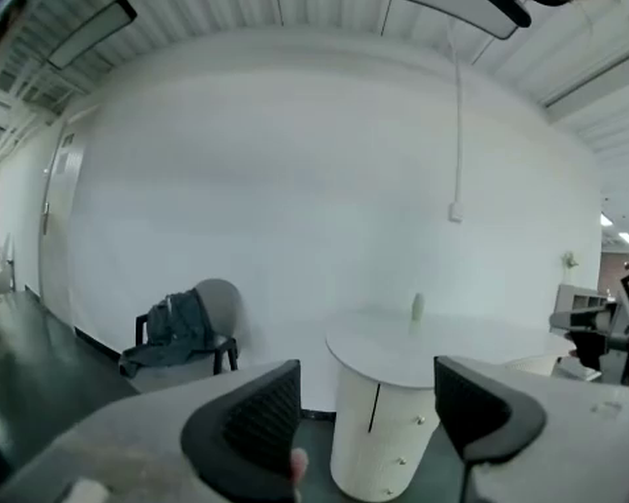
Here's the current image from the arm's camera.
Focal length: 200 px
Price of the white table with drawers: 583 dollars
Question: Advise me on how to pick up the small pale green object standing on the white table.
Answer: Grip it gently around its sides and lift straight up.

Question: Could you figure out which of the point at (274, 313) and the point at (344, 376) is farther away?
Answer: The point at (274, 313)

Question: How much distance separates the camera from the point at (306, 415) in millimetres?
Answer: 990 mm

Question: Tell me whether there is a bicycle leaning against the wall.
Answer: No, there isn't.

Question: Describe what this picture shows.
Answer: A wide-angle view from behind a black two-fingered gripper shows a white room with a rounded white table with drawers, and a chair with dark fabric draped on it.

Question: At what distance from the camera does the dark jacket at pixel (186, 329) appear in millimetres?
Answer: 900 mm

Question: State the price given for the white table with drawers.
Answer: 583 dollars

